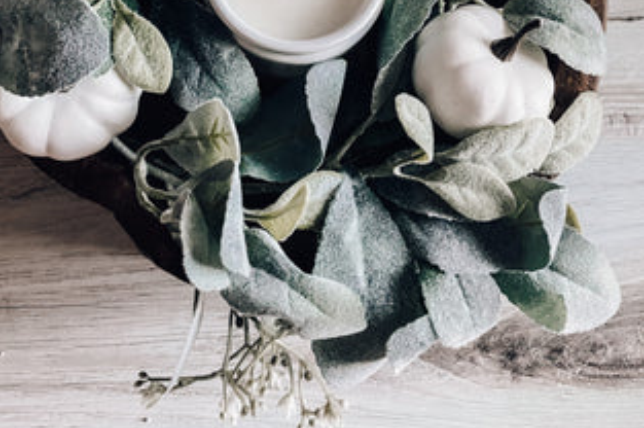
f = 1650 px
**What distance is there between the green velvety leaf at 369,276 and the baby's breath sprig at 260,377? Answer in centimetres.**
about 6.1 cm

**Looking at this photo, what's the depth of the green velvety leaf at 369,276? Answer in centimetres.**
about 67.1 cm

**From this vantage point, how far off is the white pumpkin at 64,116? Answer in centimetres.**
about 67.6 cm

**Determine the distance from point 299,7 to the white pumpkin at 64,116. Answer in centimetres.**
about 10.6 cm

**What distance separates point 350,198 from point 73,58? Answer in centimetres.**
about 13.1 cm

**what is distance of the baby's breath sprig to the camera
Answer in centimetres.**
about 67.6 cm

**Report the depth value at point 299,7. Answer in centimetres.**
about 68.0 cm

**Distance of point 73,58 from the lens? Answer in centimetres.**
about 63.2 cm

